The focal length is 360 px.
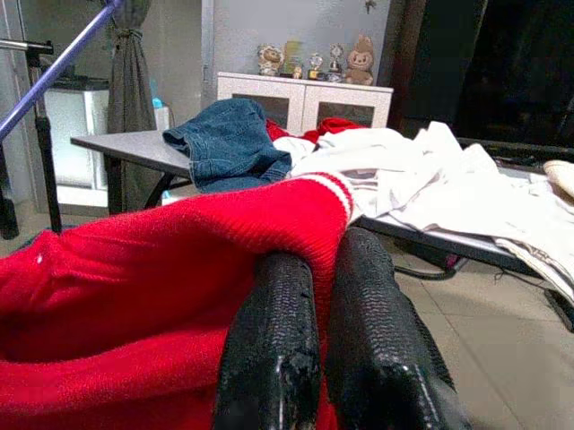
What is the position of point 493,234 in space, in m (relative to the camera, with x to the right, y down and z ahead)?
(0.260, 0.029, 0.451)

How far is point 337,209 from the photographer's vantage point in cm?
8.7

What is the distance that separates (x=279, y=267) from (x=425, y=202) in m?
0.48

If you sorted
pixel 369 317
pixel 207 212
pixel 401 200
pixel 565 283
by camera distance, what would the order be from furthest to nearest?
pixel 401 200 → pixel 565 283 → pixel 207 212 → pixel 369 317

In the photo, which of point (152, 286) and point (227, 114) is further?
point (227, 114)

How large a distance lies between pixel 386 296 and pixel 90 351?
108 mm

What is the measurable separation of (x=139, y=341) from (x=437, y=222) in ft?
1.44

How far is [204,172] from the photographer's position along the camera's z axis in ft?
2.02

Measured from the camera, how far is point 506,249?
1.443 feet

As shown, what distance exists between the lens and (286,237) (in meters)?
0.07

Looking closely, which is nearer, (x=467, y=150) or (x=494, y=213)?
(x=494, y=213)

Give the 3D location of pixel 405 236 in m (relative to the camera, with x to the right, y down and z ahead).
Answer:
(0.161, 0.035, 0.487)

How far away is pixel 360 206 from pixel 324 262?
0.44 metres

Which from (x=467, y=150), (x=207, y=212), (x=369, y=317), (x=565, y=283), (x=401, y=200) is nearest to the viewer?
(x=369, y=317)

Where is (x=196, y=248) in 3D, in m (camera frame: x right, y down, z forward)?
(-0.023, 0.010, 0.093)

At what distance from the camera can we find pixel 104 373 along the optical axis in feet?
0.35

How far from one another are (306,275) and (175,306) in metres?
0.06

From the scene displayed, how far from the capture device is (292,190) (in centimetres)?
8.7

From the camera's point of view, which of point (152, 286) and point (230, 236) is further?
point (152, 286)

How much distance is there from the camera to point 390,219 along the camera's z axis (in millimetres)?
500

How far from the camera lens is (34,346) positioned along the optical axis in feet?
0.41

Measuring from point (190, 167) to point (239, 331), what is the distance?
0.58 metres

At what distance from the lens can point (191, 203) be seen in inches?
3.49
